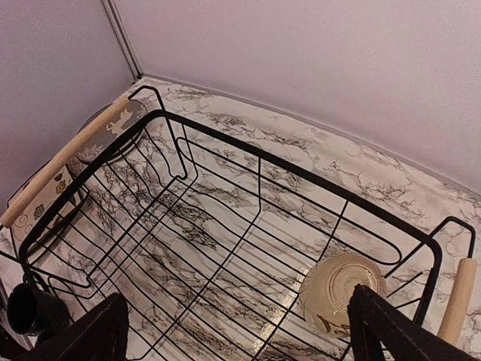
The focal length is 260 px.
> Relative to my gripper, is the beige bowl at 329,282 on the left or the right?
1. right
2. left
1
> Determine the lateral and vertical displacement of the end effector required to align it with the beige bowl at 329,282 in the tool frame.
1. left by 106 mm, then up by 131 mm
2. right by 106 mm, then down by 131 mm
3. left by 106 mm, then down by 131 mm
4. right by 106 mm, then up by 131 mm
2
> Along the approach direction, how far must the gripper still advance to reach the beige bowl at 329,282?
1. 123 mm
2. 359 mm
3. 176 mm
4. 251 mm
1
